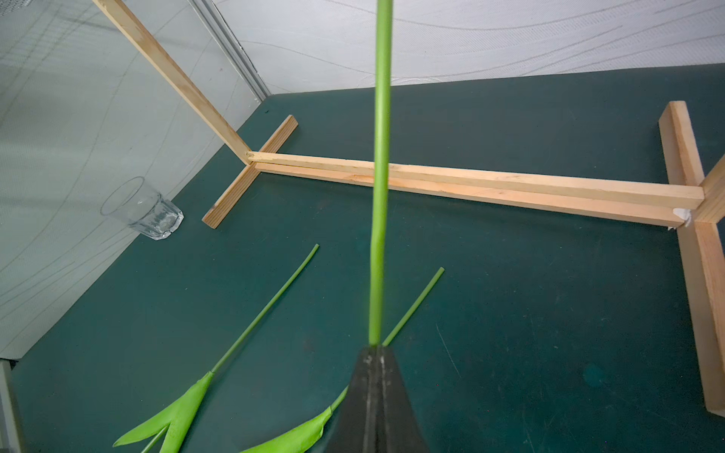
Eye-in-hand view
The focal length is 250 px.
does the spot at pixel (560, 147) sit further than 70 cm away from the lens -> Nope.
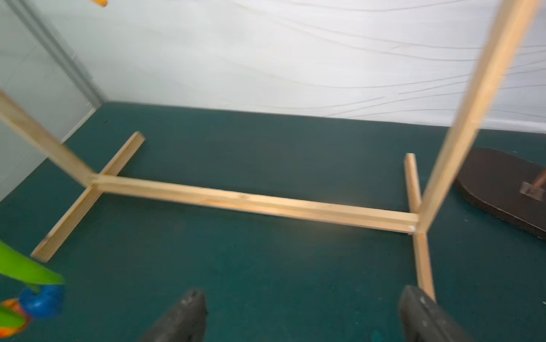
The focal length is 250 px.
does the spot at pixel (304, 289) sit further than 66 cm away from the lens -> Nope.
